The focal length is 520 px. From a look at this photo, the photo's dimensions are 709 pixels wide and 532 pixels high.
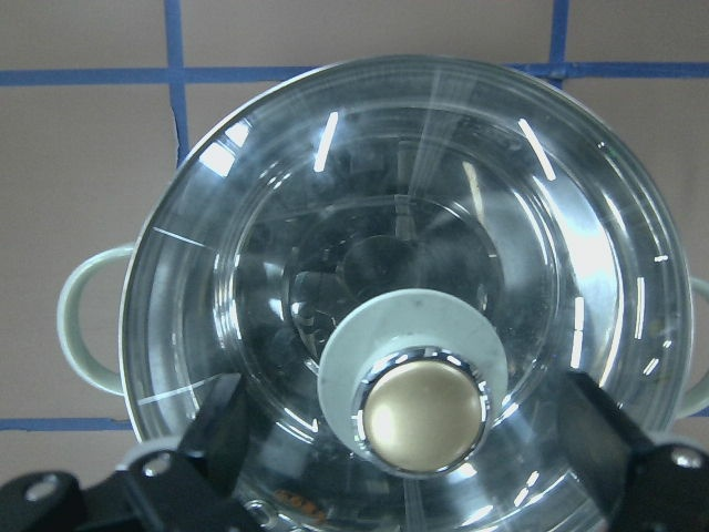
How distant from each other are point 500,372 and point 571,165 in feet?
0.313

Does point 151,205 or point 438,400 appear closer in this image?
point 438,400

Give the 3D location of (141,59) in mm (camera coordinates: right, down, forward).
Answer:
(-139, -129, 324)

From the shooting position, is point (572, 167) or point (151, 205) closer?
point (572, 167)

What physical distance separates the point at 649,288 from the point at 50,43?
363mm

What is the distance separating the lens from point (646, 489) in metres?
0.095

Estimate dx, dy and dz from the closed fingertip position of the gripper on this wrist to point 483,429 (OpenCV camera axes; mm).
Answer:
(26, 13, 2)

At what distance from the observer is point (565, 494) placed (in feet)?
0.763

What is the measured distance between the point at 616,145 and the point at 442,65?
7.6 cm

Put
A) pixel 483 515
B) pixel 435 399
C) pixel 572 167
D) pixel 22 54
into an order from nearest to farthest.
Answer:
pixel 435 399, pixel 572 167, pixel 483 515, pixel 22 54

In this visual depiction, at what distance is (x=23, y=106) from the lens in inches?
12.99

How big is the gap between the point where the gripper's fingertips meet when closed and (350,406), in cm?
2.6

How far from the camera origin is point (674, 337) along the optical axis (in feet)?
0.716

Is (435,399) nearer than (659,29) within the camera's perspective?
Yes

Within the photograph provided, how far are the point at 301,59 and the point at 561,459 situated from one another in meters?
0.270

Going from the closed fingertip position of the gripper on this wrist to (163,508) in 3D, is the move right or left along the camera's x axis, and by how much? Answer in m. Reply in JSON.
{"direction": "left", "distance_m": 0.045}

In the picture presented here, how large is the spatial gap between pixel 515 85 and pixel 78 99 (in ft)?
0.900

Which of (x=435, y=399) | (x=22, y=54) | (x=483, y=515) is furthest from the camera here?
(x=22, y=54)

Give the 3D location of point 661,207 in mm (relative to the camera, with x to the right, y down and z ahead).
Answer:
(119, -22, 206)

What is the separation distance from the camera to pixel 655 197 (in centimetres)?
20.5

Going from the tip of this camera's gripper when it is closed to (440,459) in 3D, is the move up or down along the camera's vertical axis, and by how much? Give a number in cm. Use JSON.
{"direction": "down", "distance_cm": 2.2}

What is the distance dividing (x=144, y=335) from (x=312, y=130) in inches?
4.39

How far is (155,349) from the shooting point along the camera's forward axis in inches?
8.64

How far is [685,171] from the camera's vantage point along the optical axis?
343 mm

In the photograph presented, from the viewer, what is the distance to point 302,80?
20.6cm

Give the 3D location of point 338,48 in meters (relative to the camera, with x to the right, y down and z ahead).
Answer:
(-0.016, -0.136, 0.325)

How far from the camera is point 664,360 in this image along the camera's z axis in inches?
8.76
